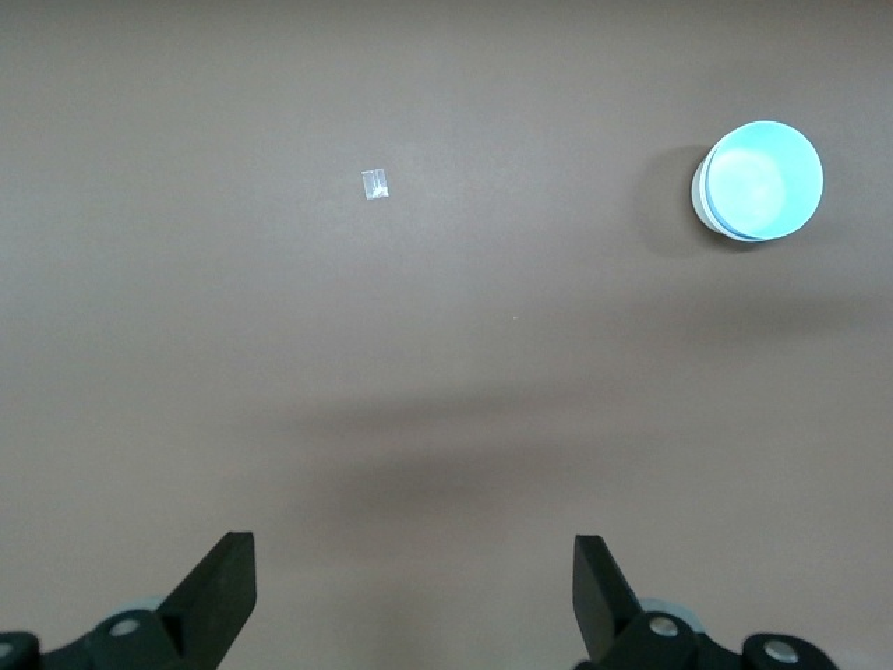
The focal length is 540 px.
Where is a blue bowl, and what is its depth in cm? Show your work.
Pixel: (761, 183)
Opposite edges: (716, 142), (800, 226)
Size in the image = √((800 − 716)² + (226 − 142)²) = 119 px
Real size ≈ 12.4 cm
Depth = focal length × real size / size in the image = 540 × 12.4 / 119 = 56.3 cm
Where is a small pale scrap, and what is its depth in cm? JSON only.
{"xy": [374, 183], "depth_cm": 58.2}
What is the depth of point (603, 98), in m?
0.578
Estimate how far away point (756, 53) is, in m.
0.576
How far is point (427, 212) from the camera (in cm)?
58.7
